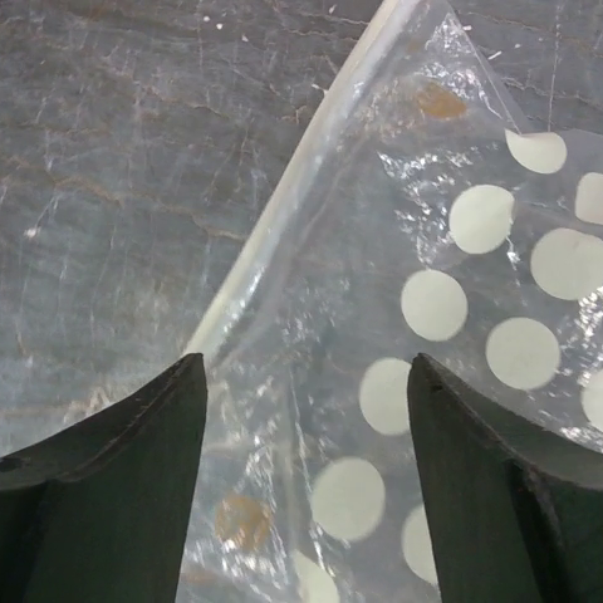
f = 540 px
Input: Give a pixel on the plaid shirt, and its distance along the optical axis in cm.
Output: Not visible
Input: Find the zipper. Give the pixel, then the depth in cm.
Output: (284,214), 23 cm
